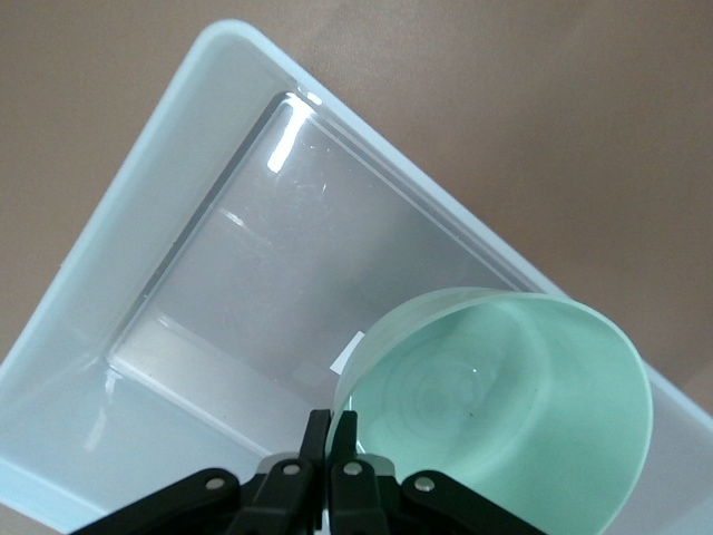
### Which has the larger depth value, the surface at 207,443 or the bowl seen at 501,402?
The surface at 207,443.

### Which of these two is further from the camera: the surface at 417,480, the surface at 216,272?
The surface at 216,272.

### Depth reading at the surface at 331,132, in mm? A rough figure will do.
~248 millimetres.

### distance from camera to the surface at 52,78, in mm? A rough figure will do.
~242 millimetres.

